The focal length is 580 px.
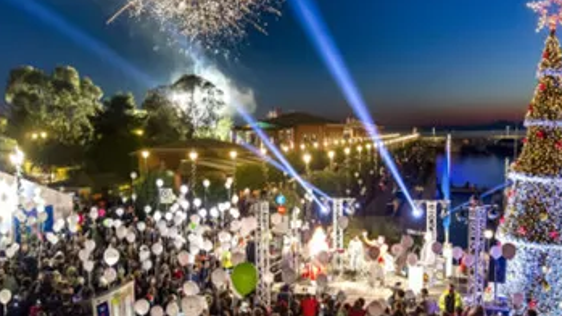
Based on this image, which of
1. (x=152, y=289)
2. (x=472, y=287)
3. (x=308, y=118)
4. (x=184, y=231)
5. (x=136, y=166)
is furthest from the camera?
(x=308, y=118)

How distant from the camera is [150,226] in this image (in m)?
18.4

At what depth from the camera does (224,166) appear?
96.6ft

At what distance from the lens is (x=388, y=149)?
215ft

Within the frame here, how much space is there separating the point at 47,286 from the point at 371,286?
770 centimetres

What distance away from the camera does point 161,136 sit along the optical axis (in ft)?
146

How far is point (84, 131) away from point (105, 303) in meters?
38.1

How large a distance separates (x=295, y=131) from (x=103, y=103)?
17.5m

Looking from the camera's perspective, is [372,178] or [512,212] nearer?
[512,212]

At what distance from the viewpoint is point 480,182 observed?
7081 cm

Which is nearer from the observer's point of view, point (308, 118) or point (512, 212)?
point (512, 212)

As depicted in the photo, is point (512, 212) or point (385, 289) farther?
point (385, 289)

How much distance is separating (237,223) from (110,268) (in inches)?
172

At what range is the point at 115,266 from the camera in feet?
44.2

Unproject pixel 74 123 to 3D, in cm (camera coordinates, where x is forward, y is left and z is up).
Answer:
(4323, 1571, 258)

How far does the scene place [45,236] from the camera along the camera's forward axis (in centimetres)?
1610

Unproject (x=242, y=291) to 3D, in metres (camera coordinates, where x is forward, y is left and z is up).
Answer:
(9.63, 0.67, -2.26)

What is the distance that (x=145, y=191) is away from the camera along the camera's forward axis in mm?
24805

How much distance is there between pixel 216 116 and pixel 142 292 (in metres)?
41.2

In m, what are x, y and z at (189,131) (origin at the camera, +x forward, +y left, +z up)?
(47.70, 7.72, 2.15)

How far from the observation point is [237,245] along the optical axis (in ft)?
51.4

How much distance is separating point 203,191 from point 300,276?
1194cm

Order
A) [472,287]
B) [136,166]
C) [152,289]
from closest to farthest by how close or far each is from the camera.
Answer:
1. [152,289]
2. [472,287]
3. [136,166]
